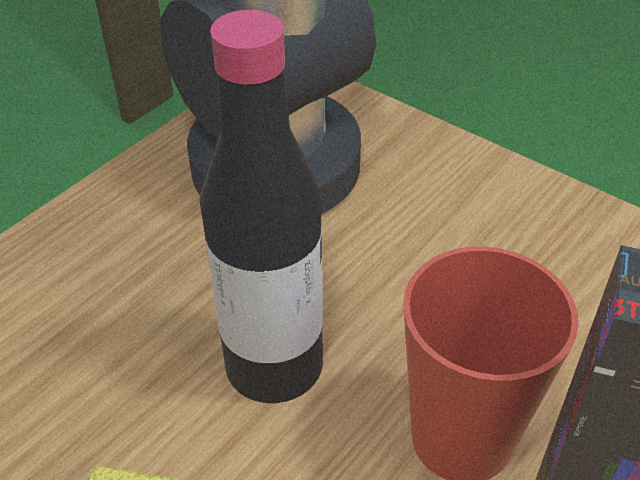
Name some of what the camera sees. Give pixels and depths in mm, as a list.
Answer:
- bottle (262, 219): 379 mm

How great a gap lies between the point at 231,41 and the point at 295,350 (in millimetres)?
187

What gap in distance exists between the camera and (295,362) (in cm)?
45.9

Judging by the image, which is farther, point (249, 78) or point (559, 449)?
point (559, 449)

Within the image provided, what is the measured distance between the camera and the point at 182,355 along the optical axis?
1.663 feet

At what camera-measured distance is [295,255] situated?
399 mm

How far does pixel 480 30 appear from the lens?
2.507 m

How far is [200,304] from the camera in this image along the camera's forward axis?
1.756 feet

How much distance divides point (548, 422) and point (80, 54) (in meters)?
2.232

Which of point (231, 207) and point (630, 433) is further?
point (231, 207)

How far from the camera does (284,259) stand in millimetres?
397

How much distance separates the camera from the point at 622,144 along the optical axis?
211.8 cm

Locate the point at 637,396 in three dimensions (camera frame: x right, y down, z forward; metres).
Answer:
(0.120, 0.059, 0.311)

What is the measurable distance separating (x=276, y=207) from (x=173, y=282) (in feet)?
0.632

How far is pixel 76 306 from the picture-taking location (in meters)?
0.535

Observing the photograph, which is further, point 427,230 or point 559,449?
point 427,230

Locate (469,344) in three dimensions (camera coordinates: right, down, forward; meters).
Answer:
(0.082, 0.058, 0.452)

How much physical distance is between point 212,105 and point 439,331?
217 millimetres
